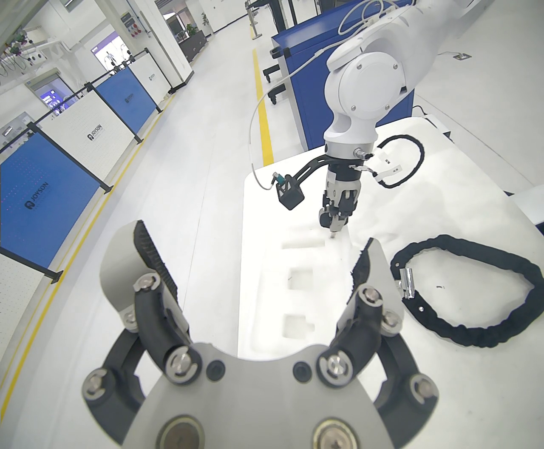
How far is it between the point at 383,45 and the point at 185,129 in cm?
356.1

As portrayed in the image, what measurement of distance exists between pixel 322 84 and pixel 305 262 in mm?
1003

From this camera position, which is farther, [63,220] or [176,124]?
[176,124]

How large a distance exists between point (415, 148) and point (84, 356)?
2183 mm

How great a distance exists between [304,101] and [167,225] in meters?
1.515

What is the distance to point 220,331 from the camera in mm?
1122

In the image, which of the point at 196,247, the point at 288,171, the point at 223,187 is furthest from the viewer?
the point at 223,187

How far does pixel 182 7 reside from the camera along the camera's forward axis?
5.229m

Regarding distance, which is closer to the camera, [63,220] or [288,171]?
[288,171]

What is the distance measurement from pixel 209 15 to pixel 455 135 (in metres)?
7.696

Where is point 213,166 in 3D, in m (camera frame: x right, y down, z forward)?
(-0.508, -0.661, 2.178)

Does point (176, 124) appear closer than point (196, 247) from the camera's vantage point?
No

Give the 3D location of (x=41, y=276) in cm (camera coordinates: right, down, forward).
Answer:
(-255.5, 56.7, 219.1)

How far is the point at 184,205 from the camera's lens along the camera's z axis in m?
1.955

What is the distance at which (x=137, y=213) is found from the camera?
7.286 feet

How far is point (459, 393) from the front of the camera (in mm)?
248

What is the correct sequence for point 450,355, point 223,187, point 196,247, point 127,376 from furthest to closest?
point 223,187 > point 196,247 > point 450,355 > point 127,376

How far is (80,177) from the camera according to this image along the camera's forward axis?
2651mm

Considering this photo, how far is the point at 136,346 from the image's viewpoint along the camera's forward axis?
0.255 ft

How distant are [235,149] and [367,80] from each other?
2.124m

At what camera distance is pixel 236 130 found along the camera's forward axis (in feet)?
8.068

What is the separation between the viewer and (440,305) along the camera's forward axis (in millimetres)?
320

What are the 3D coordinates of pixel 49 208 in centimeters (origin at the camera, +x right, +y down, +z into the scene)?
(-250.5, -23.6, 225.0)
